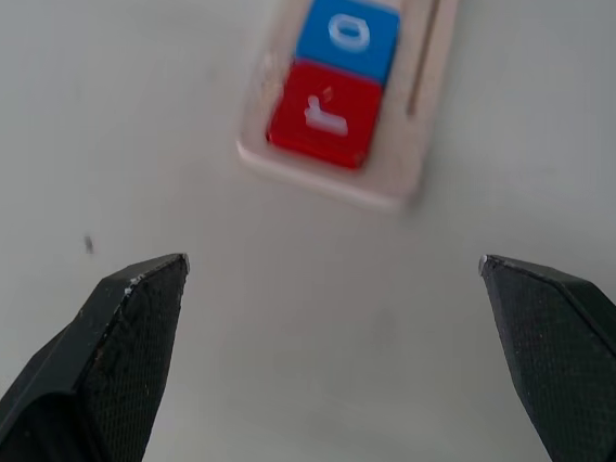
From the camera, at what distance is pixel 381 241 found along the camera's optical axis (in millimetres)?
131

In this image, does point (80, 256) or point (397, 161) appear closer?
point (80, 256)

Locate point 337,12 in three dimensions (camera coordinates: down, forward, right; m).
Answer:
(-0.074, 0.145, 0.010)

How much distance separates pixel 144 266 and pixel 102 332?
2.4cm

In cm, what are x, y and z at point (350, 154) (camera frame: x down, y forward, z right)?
(-2.3, 13.2, 1.3)

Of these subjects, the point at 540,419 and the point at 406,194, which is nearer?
the point at 540,419

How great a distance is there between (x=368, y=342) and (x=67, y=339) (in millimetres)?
80

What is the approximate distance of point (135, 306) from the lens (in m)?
0.07

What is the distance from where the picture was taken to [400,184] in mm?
136

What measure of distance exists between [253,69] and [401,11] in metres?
0.06

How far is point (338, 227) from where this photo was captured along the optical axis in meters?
0.13

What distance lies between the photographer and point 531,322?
0.08 metres

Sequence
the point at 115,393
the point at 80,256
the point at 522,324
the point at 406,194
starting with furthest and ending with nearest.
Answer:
1. the point at 406,194
2. the point at 80,256
3. the point at 522,324
4. the point at 115,393

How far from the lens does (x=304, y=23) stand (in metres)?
0.14

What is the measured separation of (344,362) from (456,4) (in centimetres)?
12.9

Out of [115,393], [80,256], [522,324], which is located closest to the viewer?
[115,393]

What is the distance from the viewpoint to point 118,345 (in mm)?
65

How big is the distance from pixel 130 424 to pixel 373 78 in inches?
4.68

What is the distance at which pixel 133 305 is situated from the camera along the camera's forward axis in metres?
0.07

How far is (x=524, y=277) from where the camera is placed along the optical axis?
0.09 meters

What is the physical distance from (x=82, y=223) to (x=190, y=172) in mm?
33

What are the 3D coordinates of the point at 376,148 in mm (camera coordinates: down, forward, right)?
(-27, 138, 22)

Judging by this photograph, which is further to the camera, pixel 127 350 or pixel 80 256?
pixel 80 256
